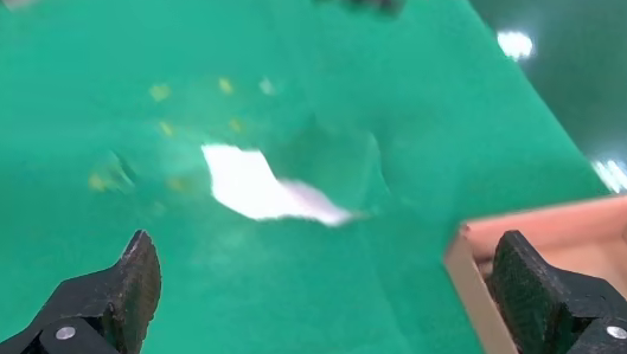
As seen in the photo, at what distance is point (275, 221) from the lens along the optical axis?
43.5 cm

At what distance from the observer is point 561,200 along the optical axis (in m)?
0.49

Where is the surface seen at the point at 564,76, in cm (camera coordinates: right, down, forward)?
(75.0, -29.9, 160.2)

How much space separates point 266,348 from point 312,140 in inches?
8.25

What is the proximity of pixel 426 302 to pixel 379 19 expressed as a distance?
15.20 inches

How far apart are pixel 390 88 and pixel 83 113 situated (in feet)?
1.04

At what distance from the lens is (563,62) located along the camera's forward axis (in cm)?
165.1

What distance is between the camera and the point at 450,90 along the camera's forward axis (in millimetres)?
577

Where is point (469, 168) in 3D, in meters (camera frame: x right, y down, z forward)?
(0.148, -0.007, 0.501)

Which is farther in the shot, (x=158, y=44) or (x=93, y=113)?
(x=158, y=44)

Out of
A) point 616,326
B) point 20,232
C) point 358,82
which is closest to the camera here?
point 616,326

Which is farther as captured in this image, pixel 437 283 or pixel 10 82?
pixel 10 82

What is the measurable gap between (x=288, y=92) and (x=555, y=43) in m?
1.45

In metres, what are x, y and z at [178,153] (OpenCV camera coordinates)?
(-0.125, -0.021, 0.474)

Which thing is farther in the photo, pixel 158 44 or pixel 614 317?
pixel 158 44

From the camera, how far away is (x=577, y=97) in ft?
5.05

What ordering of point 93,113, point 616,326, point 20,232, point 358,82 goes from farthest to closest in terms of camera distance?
1. point 358,82
2. point 93,113
3. point 20,232
4. point 616,326

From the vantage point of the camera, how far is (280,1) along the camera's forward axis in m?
0.66

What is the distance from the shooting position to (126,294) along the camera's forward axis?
11.3 cm

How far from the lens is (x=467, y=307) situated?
0.39 metres

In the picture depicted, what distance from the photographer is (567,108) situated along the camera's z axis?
151.2cm

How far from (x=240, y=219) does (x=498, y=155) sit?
26.3 centimetres

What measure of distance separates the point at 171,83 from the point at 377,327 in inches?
12.88
